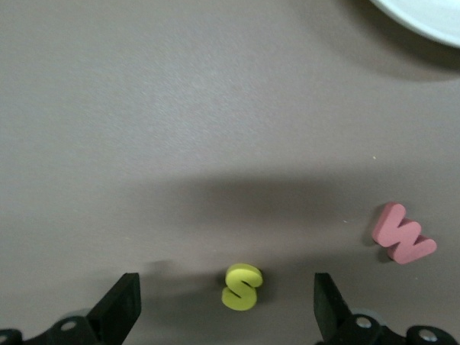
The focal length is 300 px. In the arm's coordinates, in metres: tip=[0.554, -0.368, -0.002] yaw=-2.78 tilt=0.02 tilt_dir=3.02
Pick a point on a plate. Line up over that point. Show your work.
Plate: at (446, 11)
Where the gripper would land: (227, 279)
Gap right in the image ≈ 0.115 m
Gap up in the image ≈ 0.140 m
Image right, in the arm's axes = (cos(yaw), sin(yaw)) = (cos(-2.78), sin(-2.78)) = (-0.935, -0.354)
Image up, in the arm's axes = (-sin(yaw), cos(yaw)) = (0.354, -0.935)
Move = gap right · image right + gap up · image up = 0.115 · (-0.935, -0.354) + 0.140 · (0.354, -0.935) = (-0.058, -0.172) m
New position = tip + move = (0.554, -0.368) + (-0.058, -0.172) = (0.496, -0.540) m
Distance to move = √((-0.058)² + (-0.172)²) = 0.182 m
Lined up to begin with (within 0.02 m)? 0.182 ≥ 0.02, so no
